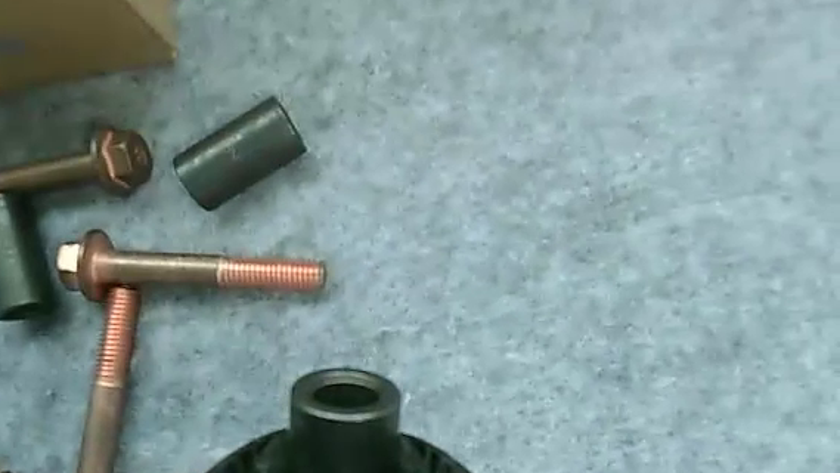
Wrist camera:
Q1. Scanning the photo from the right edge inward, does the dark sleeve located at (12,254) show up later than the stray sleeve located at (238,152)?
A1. Yes.

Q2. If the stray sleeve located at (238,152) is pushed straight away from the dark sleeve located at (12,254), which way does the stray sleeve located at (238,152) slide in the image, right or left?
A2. Right.

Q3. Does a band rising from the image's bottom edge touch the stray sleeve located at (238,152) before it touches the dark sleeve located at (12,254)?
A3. No.

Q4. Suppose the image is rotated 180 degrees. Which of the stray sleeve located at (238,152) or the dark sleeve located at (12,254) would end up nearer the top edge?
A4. The dark sleeve.

